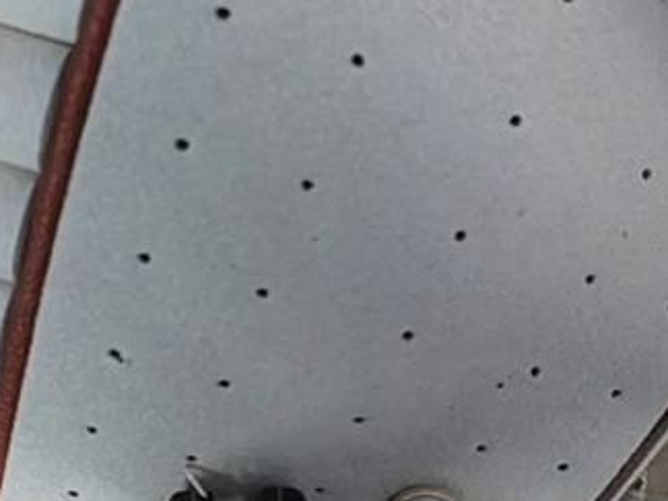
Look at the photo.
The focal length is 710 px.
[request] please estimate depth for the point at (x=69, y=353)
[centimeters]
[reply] Its depth is about 8.3 cm.
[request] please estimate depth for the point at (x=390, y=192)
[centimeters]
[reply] Its depth is about 7.6 cm.
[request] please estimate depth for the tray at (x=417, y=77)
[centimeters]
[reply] Its depth is about 7.0 cm.
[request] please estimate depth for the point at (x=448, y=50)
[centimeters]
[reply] Its depth is about 6.9 cm.
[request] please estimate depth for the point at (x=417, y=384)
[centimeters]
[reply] Its depth is about 8.9 cm.
